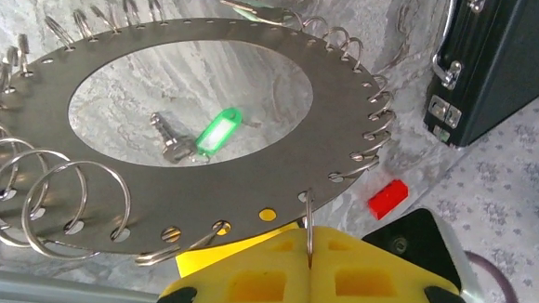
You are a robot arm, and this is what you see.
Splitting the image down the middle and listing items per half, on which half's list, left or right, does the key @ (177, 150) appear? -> Left.
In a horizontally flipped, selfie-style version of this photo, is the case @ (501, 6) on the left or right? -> Left.
